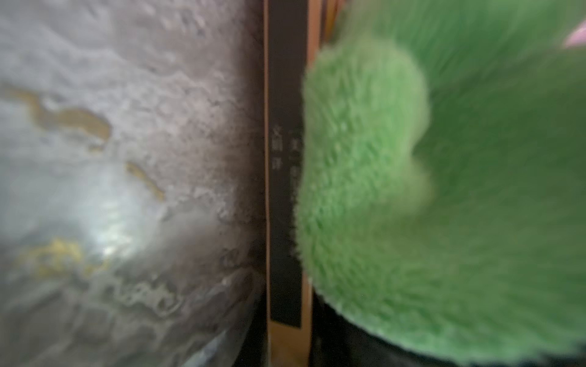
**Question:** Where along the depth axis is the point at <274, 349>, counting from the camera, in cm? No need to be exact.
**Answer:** Maybe 6 centimetres.

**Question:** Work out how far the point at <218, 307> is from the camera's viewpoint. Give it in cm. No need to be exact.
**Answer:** It's 7 centimetres away.

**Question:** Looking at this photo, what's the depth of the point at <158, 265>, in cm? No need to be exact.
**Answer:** Depth: 5 centimetres.

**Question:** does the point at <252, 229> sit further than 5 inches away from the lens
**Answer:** No.

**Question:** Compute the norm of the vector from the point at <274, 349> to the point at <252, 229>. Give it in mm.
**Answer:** Around 35 millimetres, point to point.

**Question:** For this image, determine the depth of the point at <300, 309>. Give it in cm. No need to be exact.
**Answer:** Approximately 6 centimetres.

